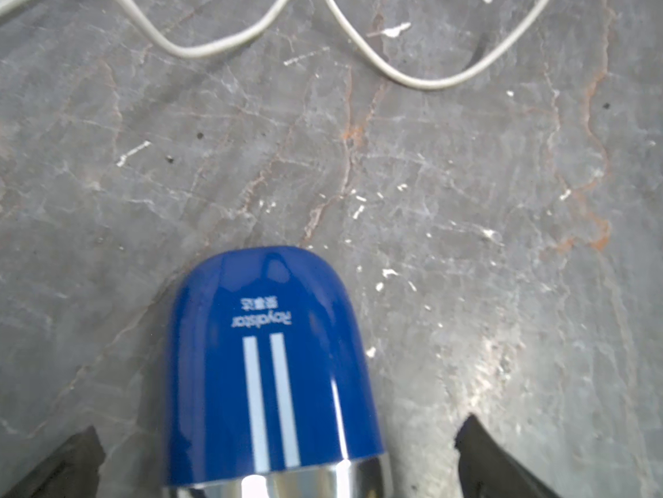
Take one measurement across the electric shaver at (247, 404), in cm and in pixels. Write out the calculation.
True size ≈ 5.2 cm
Opposite edges: (167, 419), (370, 383)
Size in the image = √((370 - 167)² + (419 - 383)²) = 206 px
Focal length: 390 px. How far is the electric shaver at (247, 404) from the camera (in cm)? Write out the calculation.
Depth = focal length · true size / size in the image = 390 · 5.2 / 206 = 9.8 cm
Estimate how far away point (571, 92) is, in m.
0.176
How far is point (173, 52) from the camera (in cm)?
16.4
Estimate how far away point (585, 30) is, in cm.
19.1
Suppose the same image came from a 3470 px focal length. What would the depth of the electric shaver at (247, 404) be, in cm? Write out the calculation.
Depth = focal length · true size / size in the image = 3470 · 5.2 / 206 = 87.6 cm
